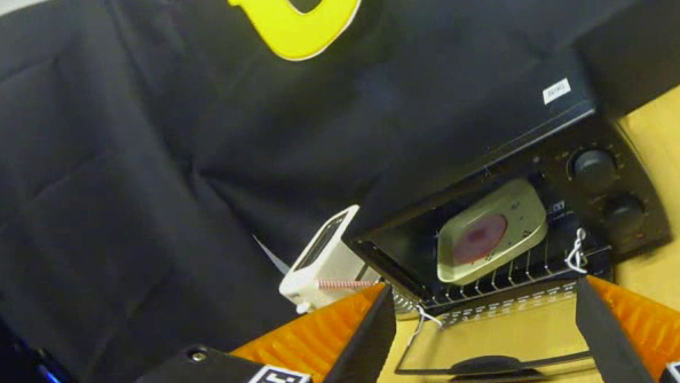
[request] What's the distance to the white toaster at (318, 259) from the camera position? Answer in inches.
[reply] 22.2 inches
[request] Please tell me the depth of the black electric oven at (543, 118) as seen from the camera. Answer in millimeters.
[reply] 270 millimeters
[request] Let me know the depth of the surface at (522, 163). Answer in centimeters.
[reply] 27.1 centimeters
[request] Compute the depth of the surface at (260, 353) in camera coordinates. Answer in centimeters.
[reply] 10.5 centimeters
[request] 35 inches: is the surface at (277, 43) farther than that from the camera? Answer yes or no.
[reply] no
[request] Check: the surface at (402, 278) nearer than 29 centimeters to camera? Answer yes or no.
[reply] no
